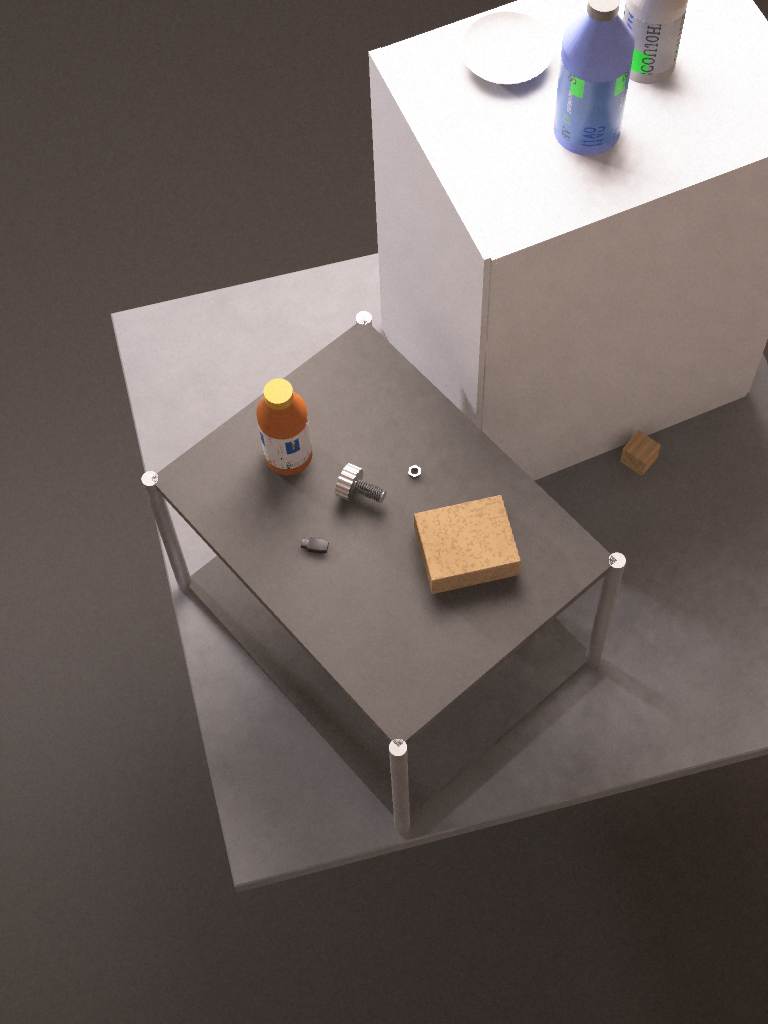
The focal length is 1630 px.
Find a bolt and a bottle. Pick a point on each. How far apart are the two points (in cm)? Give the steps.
Bolt: at (356, 484), depth ≈ 176.3 cm
Bottle: at (284, 428), depth ≈ 171.0 cm
Difference across the image ≈ 9.4 cm
Depth difference = 176.3 - 171.0 = 5.3 cm
Total distance = √(difference across the image² + depth difference²) = √(9.4² + 5.3²) = 10.8 cm
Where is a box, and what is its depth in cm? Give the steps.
Location: (467, 544)
Edge pixels: (421, 554), (512, 534)
Size in pixels = √((512 - 421)² + (554 - 534)²) = 93 px
Actual size ≈ 9.8 cm
Depth = focal length × actual size / size in pixels = 1630 × 9.8 / 93 = 171.8 cm
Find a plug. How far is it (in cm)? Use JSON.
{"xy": [315, 545], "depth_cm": 175.1}
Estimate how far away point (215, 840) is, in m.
2.87
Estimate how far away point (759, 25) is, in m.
1.75
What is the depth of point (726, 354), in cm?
203.3
